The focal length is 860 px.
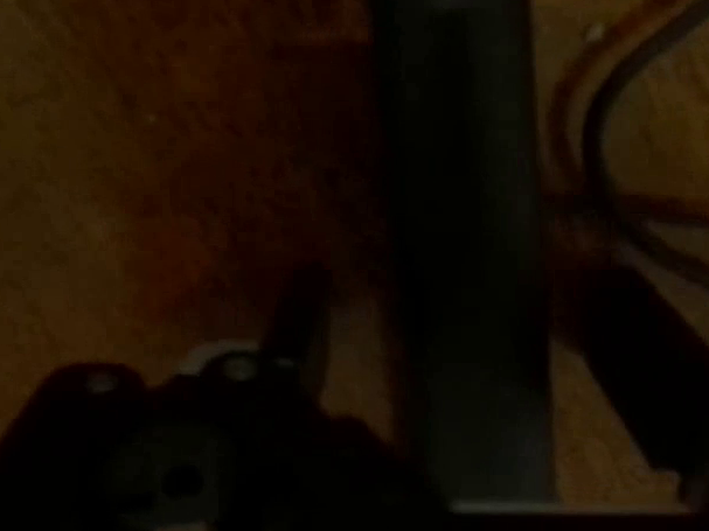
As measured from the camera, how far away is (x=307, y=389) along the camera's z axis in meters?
0.126

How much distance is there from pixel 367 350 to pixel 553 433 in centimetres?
4.0

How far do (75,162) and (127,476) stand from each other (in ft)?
0.230

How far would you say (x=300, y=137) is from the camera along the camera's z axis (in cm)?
15.4

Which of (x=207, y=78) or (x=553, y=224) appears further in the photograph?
(x=553, y=224)

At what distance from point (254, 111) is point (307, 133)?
0.011 m

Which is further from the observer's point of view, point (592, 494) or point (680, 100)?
point (592, 494)

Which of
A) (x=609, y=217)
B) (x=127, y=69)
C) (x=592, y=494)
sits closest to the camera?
(x=127, y=69)

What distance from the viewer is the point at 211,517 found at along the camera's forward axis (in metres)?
0.119

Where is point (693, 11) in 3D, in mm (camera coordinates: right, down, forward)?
(60, -46, 156)

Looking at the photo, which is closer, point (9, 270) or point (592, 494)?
point (9, 270)

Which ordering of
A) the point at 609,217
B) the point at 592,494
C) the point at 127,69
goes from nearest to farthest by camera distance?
the point at 127,69 < the point at 609,217 < the point at 592,494

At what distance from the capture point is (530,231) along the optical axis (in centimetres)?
15.5

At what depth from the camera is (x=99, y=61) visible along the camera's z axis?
5.70 inches

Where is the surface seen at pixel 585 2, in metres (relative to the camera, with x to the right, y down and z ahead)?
(0.041, -0.047, 0.155)

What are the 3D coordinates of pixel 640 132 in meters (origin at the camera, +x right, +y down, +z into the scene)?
(0.054, -0.025, 0.165)

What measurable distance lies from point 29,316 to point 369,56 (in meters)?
0.079

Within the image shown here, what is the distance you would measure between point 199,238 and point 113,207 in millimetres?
17

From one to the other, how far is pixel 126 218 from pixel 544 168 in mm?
80

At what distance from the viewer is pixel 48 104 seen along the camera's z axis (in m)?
0.146

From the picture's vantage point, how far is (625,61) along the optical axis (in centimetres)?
15.8

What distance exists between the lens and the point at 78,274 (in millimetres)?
157

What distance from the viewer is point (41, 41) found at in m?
0.143
